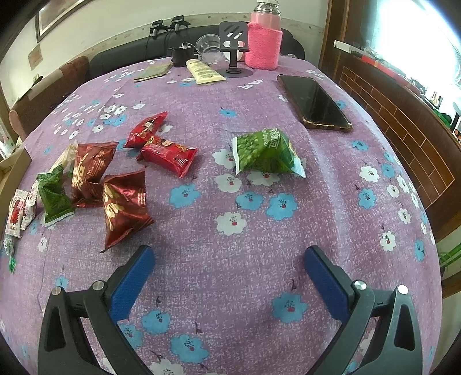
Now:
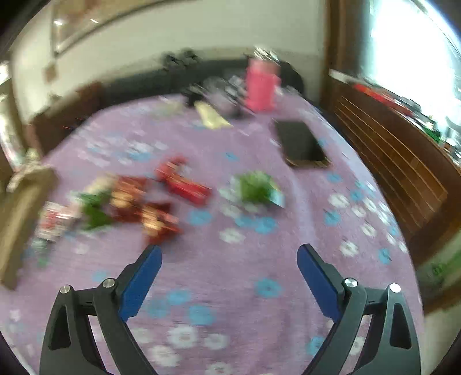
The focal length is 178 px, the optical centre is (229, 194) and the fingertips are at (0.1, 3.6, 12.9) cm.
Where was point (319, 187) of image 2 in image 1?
[344, 155]
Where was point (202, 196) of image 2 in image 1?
[185, 162]
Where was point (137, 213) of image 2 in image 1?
[100, 194]
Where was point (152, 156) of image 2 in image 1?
[128, 118]
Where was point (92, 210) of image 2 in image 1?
[44, 192]
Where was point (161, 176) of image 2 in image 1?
[135, 140]
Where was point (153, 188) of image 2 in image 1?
[122, 157]
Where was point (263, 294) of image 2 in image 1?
[283, 317]
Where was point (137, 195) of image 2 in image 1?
[98, 167]
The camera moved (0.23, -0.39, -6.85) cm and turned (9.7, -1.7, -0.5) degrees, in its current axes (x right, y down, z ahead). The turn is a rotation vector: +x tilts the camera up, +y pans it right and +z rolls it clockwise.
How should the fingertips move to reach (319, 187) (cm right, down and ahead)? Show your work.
In image 1: (344, 155)
Lens distortion: too large to triangulate
Depth ≈ 22.5 cm
Right of the camera ≈ 12.5 cm
Down from the camera ≈ -1.1 cm
Offset = (right, down, depth) - fingertips = (12.5, -1.1, 22.5) - (0.1, 3.6, 12.9) = (12.4, -4.7, 9.6) cm
Between the fingers? no
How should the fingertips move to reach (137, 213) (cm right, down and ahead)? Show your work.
In image 1: (100, 194)
Lens distortion: too large to triangulate
Depth ≈ 19.8 cm
Right of the camera ≈ -11.4 cm
Down from the camera ≈ 2.3 cm
Offset = (right, down, depth) - fingertips = (-11.4, 2.3, 19.8) - (0.1, 3.6, 12.9) = (-11.5, -1.3, 6.9) cm
Between the fingers? no
